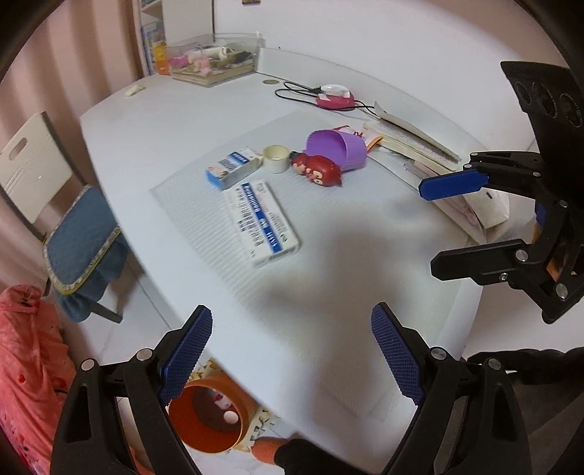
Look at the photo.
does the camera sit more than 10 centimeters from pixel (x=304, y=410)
Yep
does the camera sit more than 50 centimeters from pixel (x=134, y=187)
Nope
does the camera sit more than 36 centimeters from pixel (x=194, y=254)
Nope
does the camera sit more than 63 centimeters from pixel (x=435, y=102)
Nope
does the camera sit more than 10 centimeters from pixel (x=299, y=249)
Yep
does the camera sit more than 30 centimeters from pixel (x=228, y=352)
Nope
